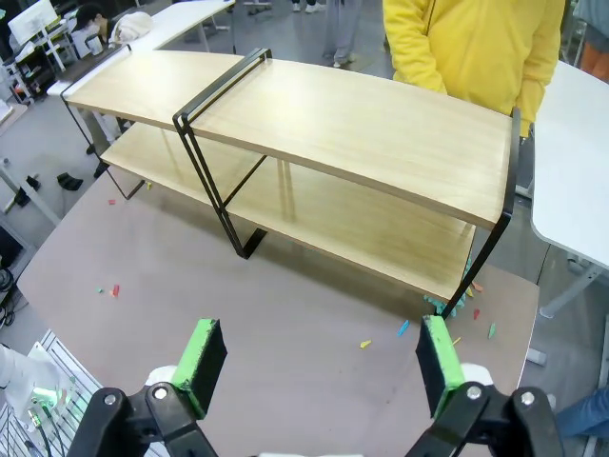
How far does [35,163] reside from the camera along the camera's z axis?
94.77 inches

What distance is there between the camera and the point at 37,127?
282.4cm

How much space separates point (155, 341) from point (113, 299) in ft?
0.526

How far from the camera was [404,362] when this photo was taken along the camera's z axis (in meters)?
0.559

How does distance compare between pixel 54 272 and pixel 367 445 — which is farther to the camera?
pixel 54 272

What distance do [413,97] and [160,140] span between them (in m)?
0.562

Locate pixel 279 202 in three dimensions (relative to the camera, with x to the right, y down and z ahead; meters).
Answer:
(-0.044, -0.056, 0.578)

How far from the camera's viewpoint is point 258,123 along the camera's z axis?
1.376 feet

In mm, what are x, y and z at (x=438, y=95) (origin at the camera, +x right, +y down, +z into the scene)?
(185, -194, 427)

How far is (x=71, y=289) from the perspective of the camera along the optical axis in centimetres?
70.2

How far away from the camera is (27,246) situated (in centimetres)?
178.0

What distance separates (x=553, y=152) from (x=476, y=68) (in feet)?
1.587

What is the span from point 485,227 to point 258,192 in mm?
391

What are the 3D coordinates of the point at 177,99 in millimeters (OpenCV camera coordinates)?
(-200, -213, 484)

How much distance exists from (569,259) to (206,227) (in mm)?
1749

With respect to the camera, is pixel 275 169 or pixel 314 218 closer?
pixel 314 218

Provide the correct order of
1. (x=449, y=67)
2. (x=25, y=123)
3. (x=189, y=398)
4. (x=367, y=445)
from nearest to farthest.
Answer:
(x=189, y=398) < (x=367, y=445) < (x=449, y=67) < (x=25, y=123)

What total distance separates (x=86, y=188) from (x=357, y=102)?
2337mm

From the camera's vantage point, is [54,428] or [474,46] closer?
[474,46]

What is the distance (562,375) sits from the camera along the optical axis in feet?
3.786

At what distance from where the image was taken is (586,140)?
0.842m

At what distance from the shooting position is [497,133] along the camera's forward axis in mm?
378

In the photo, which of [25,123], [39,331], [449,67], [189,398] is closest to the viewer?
[189,398]
